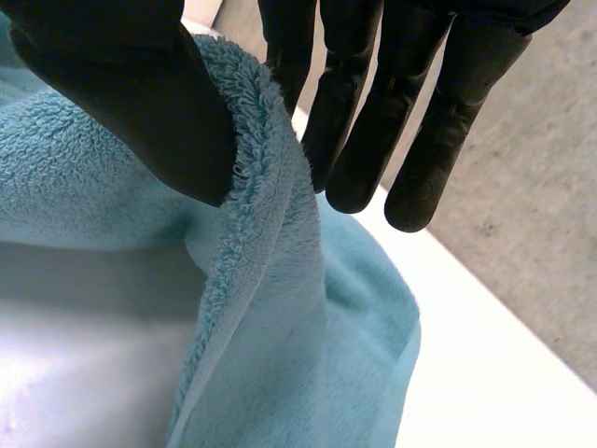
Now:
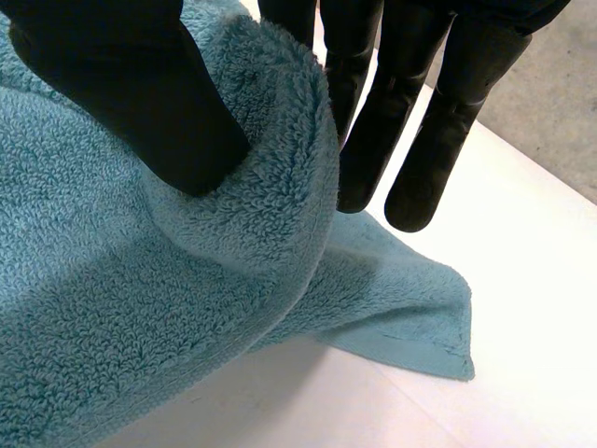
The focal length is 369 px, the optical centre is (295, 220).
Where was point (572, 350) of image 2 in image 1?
out of view
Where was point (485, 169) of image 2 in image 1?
[501, 359]
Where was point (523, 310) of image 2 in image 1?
out of view
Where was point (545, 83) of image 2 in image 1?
[565, 279]
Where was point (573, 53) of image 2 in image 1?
[593, 259]
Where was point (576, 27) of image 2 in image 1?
[596, 237]
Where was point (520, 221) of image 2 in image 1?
[536, 433]
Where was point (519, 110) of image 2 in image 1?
[538, 298]
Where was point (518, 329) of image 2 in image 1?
out of view
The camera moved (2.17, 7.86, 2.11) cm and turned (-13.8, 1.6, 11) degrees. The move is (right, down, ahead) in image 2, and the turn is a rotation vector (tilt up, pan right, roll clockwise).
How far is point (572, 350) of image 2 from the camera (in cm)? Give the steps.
In image 1: out of view, so can't triangulate
Depth by eye ≈ 30.4 cm
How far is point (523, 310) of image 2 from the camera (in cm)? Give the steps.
In image 1: out of view, so can't triangulate
Depth by eye ≈ 32.3 cm
